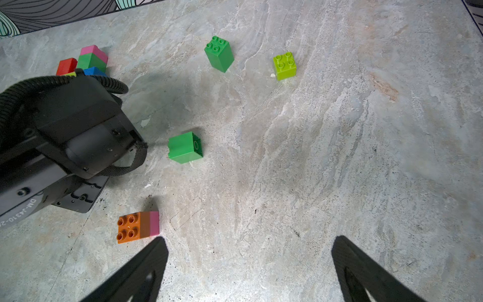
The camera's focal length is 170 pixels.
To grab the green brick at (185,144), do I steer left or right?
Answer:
Left
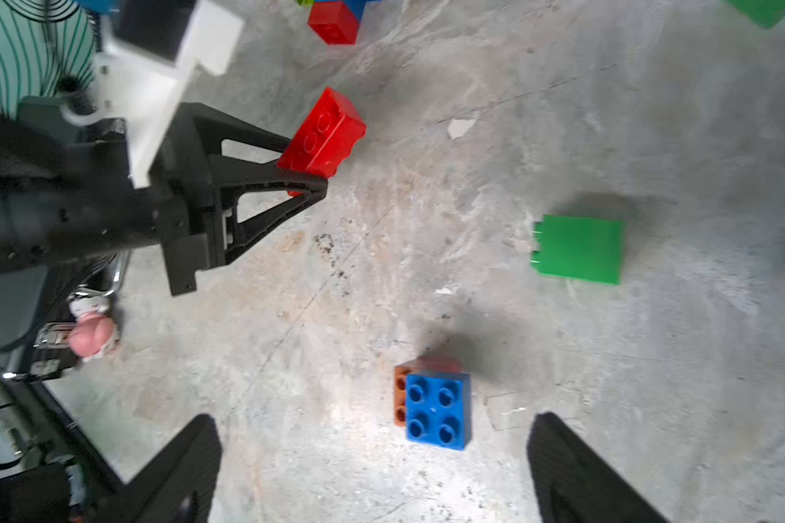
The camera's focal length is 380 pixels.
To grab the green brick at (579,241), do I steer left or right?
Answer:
Right
